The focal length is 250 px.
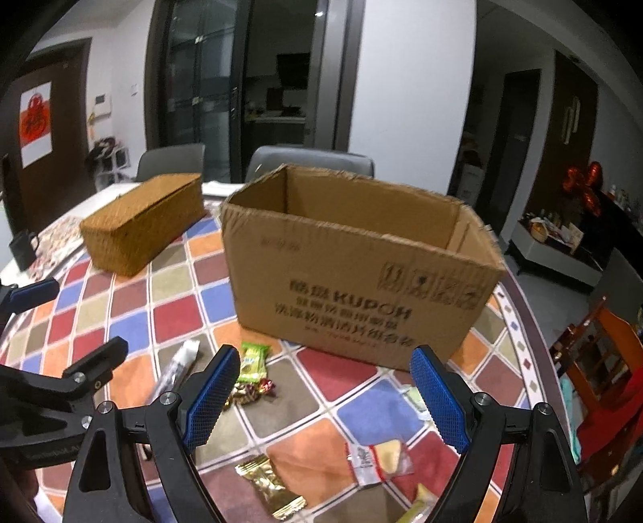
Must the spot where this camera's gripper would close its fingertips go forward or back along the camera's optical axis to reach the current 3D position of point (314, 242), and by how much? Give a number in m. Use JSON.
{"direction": "forward", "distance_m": 0.045}

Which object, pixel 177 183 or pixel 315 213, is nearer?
pixel 315 213

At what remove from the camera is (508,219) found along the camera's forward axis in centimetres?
204.6

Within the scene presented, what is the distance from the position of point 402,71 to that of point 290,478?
4.781 feet

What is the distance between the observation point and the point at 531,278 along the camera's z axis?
1.73 meters

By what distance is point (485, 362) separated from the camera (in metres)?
0.25

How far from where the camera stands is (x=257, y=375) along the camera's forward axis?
222 mm

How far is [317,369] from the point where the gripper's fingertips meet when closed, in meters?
0.13

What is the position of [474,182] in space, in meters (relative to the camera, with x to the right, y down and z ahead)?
(2.029, -1.285, 2.763)

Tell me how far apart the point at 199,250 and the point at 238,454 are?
13.16 inches

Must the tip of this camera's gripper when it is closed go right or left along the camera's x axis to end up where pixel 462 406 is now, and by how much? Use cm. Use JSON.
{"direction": "right", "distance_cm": 4.5}

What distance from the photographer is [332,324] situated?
22.2 centimetres

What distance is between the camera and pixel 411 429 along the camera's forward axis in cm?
19.3

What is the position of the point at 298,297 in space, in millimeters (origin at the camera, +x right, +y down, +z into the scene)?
(-23, 18, 212)

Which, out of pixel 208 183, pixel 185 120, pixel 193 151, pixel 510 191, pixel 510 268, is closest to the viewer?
pixel 208 183

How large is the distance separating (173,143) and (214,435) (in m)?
2.05

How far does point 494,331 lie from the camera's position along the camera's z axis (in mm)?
295

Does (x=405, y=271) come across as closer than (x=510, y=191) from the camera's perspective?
Yes

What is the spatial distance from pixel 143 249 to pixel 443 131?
4.456 ft

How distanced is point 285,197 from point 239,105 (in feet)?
4.67

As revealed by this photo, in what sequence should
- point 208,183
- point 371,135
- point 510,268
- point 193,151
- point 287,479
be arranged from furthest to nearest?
point 510,268 → point 371,135 → point 193,151 → point 208,183 → point 287,479

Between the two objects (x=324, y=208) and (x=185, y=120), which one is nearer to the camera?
(x=324, y=208)

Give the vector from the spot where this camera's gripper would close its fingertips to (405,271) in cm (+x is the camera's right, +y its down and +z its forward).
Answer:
(5.5, -4.0, 3.8)

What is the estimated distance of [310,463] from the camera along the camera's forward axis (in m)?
0.17

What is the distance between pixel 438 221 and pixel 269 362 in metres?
0.25

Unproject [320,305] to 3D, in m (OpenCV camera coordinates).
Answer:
(-0.005, 0.025, 0.212)

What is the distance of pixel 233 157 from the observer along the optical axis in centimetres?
144.4
